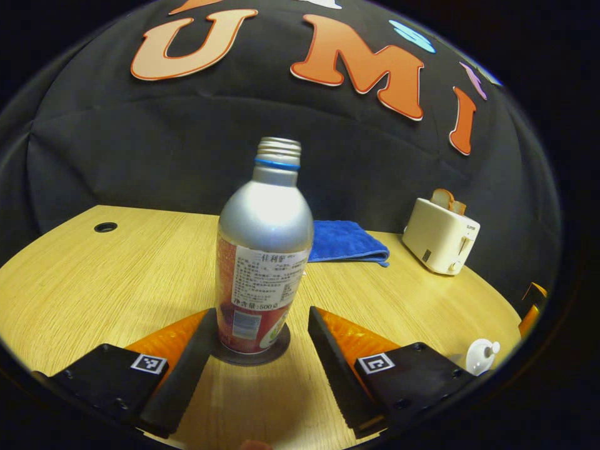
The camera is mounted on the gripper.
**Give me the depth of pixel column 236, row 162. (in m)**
Somewhere near 0.364 meters.

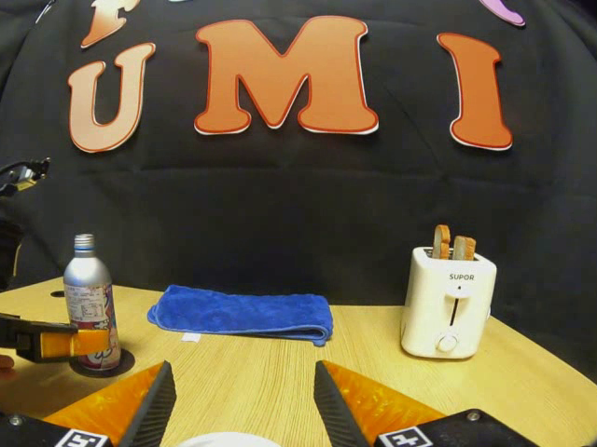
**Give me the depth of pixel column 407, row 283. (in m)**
Somewhere near 0.583 meters.

